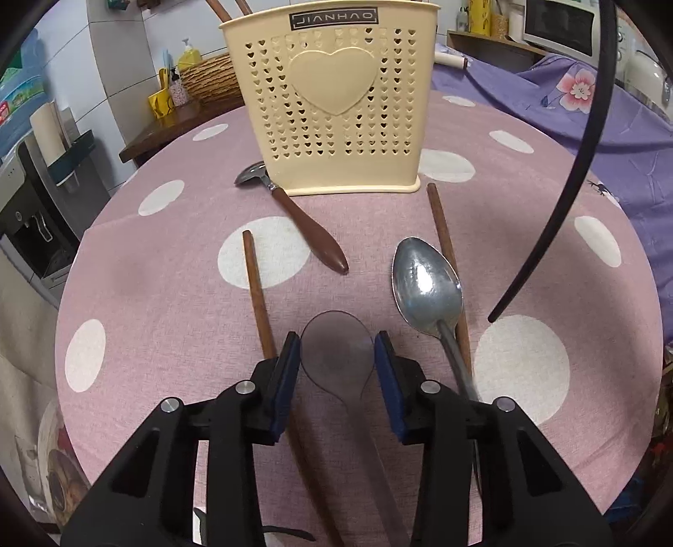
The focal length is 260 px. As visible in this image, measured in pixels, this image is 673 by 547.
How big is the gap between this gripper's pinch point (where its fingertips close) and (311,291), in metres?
0.037

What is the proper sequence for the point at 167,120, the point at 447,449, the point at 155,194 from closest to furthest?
the point at 447,449 → the point at 155,194 → the point at 167,120

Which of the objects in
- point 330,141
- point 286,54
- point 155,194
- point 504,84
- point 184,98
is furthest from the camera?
point 184,98

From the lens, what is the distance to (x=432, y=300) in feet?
0.409

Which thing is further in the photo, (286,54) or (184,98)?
(184,98)

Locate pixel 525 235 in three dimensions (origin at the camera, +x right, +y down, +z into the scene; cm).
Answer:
(15.3, -2.9, 16.8)

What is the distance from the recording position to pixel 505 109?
478 mm

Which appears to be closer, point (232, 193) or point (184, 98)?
point (232, 193)

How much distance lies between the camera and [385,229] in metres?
0.182

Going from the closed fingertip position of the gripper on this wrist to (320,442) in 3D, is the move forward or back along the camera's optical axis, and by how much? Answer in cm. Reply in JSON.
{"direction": "back", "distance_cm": 2.9}

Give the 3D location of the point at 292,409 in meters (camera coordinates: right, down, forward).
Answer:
(-0.022, 0.067, 0.112)

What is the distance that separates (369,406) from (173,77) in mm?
1121

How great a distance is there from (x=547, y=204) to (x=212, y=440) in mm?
305

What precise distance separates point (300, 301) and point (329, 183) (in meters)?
0.108

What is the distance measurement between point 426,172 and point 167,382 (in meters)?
0.270

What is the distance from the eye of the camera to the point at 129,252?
198mm

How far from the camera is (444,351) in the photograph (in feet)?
0.405

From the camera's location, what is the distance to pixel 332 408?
11.2 centimetres

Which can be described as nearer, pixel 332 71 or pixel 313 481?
pixel 313 481

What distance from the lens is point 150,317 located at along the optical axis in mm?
150

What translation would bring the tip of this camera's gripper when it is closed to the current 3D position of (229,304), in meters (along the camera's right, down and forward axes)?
(-0.067, -0.014, 0.023)

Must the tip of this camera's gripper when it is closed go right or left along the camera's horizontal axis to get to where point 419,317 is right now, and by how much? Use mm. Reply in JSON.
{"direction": "right", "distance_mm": 43}

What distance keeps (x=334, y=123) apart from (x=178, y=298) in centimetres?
16.7

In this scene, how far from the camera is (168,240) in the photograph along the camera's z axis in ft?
0.656

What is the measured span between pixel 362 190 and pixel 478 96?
630 millimetres

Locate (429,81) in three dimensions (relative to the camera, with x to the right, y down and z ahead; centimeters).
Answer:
(6.3, -12.8, 13.1)

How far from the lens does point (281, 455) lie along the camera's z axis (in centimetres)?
9.8
